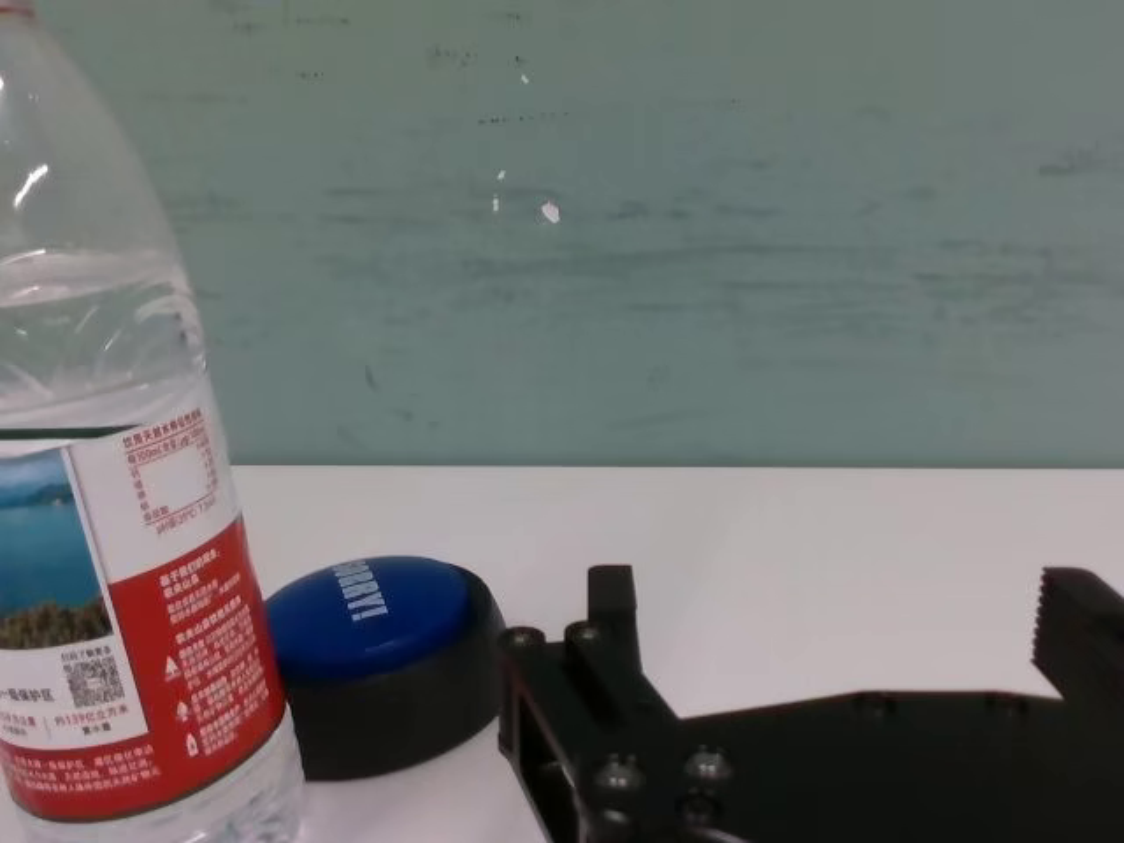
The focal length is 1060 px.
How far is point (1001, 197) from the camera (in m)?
0.435
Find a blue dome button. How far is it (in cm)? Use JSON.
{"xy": [373, 645], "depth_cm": 29.9}
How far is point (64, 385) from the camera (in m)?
0.210
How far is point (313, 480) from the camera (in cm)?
54.7
